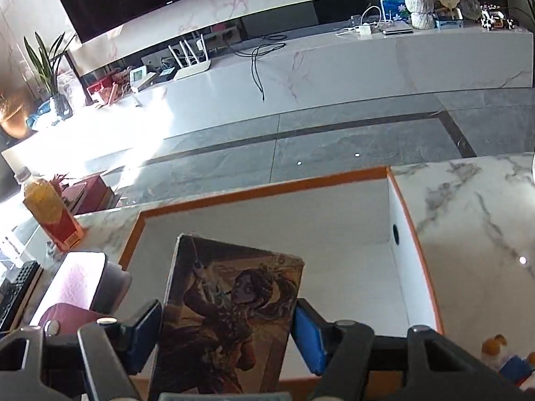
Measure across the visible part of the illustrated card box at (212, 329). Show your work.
Actual size: about 4.7 cm
Opposite edges: (163, 319), (286, 344)
Apparent size = sqrt((286 - 163)^2 + (344 - 319)^2) = 126 px
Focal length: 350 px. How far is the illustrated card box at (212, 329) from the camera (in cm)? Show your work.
Distance = focal length * actual size / apparent size = 350 * 4.7 / 126 = 13.1 cm
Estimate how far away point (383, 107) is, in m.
1.416
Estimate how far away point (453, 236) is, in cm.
37.0
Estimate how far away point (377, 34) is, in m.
1.328
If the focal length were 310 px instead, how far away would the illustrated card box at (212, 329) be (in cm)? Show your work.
Distance = focal length * actual size / apparent size = 310 * 4.7 / 126 = 11.6 cm
